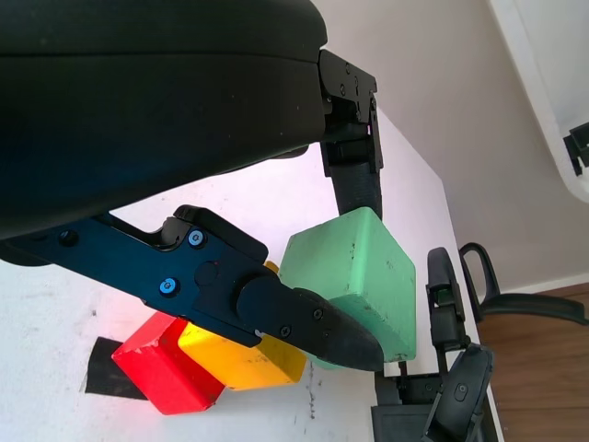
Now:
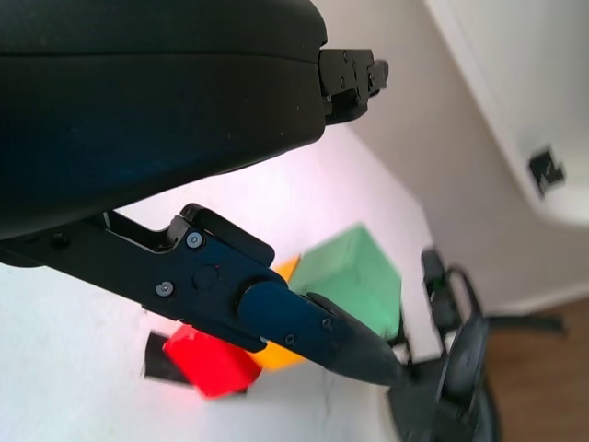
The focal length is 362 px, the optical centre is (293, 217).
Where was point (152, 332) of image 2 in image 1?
[100, 339]
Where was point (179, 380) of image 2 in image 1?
[129, 395]
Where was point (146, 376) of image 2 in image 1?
[88, 390]
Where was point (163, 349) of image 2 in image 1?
[111, 359]
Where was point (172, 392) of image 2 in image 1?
[120, 408]
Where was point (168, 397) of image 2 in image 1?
[115, 414]
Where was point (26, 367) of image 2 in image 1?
out of view
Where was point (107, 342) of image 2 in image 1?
[38, 354]
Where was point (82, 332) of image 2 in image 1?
[4, 345]
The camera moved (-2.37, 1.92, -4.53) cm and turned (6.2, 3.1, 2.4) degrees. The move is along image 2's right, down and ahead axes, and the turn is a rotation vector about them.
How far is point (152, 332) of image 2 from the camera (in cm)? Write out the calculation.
In image 1: (100, 339)
Lens distortion: small
Without the rotation = (100, 339) rotated by (-6.2, -3.1, -2.4) degrees = (71, 398)
Shift in x = 71 - 152 = -81 px
Pixels from centre = 71 - 293 = -222 px
Depth = (focal length * move right - pixels from centre * move ahead) / shift = (362 * (-2.37) - (-222) * (-4.53)) / (-81) = (-857.94 - 1005.66) / (-81) = -1863.6 / (-81) = 23.0 cm
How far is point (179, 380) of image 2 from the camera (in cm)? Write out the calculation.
In image 1: (129, 395)
Lens distortion: small
Without the rotation = (129, 395) rotated by (-6.2, -3.1, -2.4) degrees = (102, 460)
Shift in y = 460 - 380 = 80 px
Pixels from centre = 460 - 217 = 243 px
Depth = (focal length * move down - pixels from centre * move ahead) / shift = (362 * 1.92 - 243 * (-4.53)) / 80 = (695.04 - (-1100.79)) / 80 = 1795.83 / 80 = 22.4 cm
